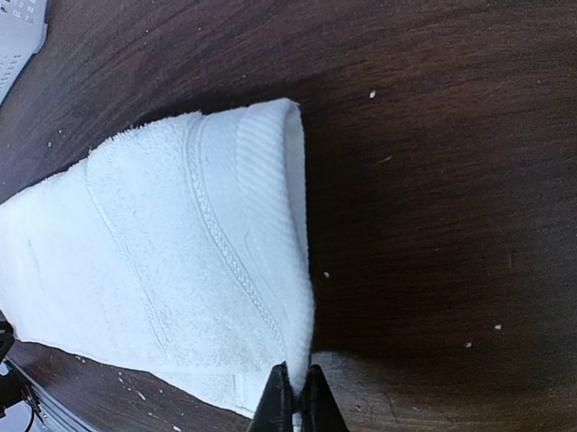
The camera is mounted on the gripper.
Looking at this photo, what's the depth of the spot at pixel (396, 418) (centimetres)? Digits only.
9.7
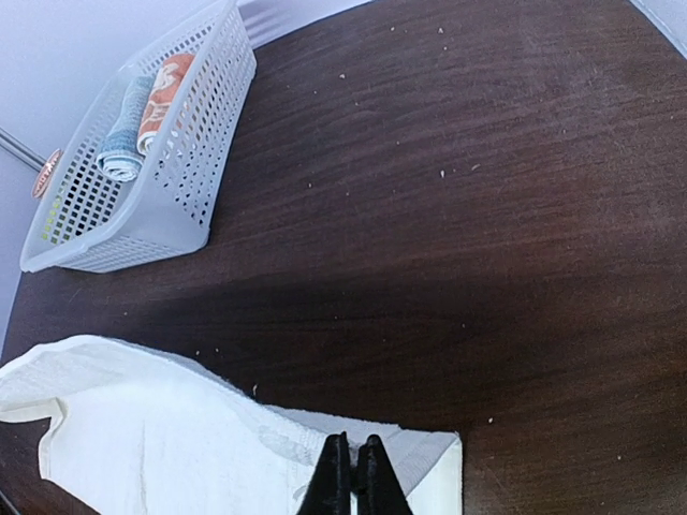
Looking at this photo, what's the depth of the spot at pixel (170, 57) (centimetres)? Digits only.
37.7
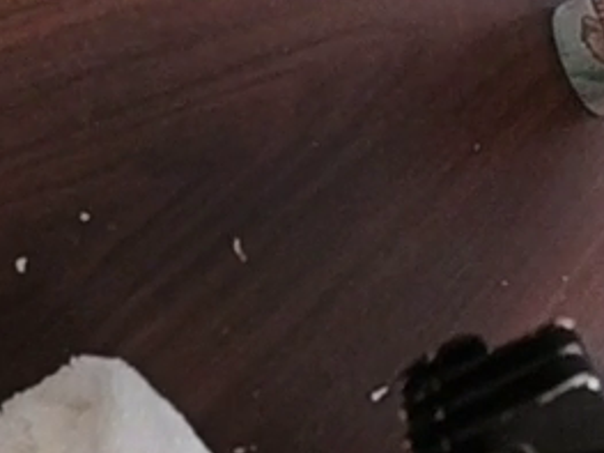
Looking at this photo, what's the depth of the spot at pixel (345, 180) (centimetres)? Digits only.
25.9
